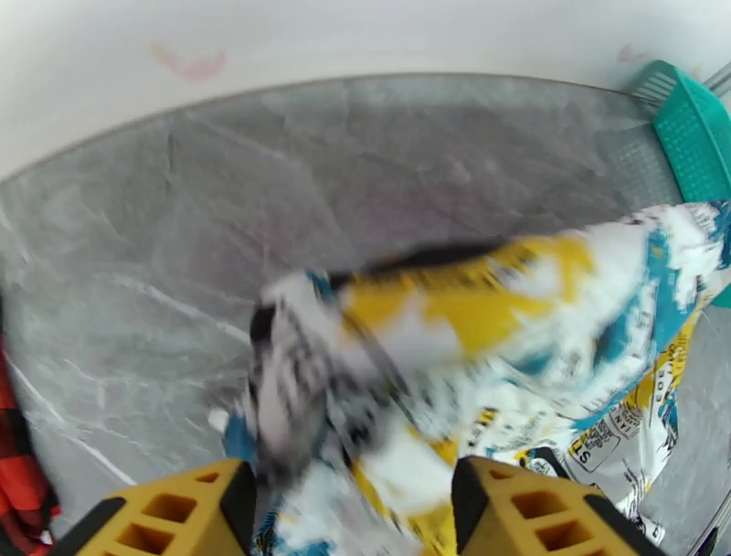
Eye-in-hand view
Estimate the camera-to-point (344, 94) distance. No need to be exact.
27 cm

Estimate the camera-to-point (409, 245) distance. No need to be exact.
26 cm

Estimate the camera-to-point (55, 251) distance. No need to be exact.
21 cm

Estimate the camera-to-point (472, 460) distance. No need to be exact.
8 cm

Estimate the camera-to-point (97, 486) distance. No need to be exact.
18 cm

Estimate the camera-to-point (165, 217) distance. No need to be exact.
23 cm

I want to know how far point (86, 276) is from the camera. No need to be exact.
21 cm

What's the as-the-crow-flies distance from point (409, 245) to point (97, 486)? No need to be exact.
27 cm

